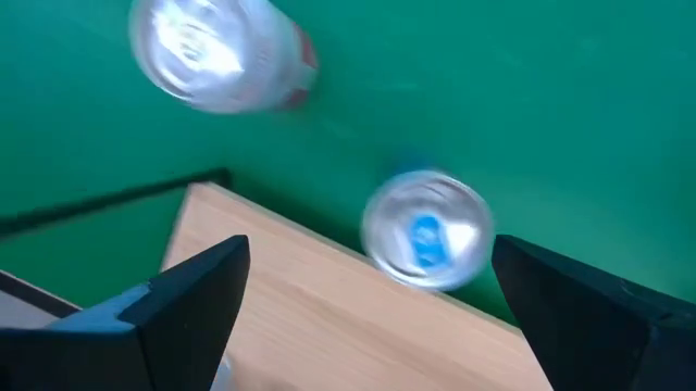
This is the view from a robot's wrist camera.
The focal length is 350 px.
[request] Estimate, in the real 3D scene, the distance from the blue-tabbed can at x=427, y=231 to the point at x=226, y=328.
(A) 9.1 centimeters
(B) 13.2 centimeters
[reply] A
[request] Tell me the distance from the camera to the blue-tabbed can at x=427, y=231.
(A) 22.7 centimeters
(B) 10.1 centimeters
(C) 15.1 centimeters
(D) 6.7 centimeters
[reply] C
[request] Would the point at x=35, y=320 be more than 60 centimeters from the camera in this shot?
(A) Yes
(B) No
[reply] B
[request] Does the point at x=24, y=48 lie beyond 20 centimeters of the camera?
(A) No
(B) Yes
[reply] B
